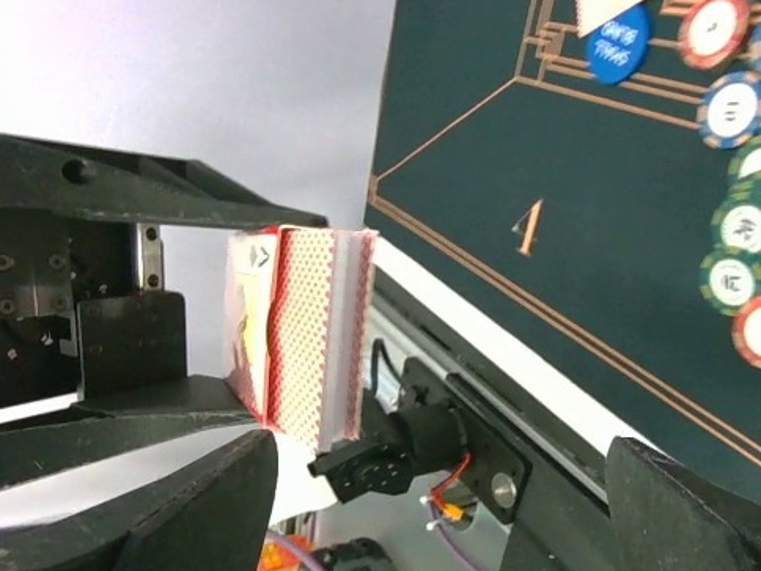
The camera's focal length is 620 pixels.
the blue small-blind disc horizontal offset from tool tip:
right 11 centimeters
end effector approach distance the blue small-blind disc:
33 centimeters
